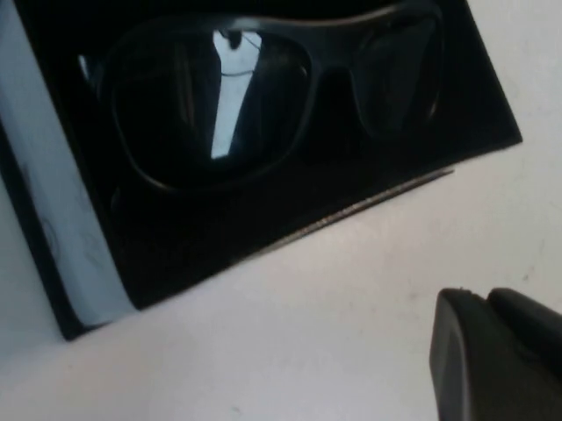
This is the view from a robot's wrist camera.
Q1. Which is closer to where the photo was taken from, the surface at (270,406) or the surface at (539,121)?
A1. The surface at (270,406).

Q2. What's the depth to the surface at (520,366)?
A2. 3.2 inches.

Q3. So which is further, the surface at (549,357) or the surface at (385,354)?
A3. The surface at (385,354).

Q4. how about the surface at (530,83), is it farther than 20 inches from the camera
Return a boolean.
A4. False

Q5. The surface at (471,253) and the surface at (549,357): distance?
A5. 4.7 inches.

Q6. How far is it from the surface at (270,406) over to the surface at (539,121)?
A6. 7.6 inches.

Q7. Say the depth of the surface at (471,253).
A7. 7.9 inches.

Q8. distance the surface at (520,366) and the surface at (530,83)
A8. 8.3 inches.

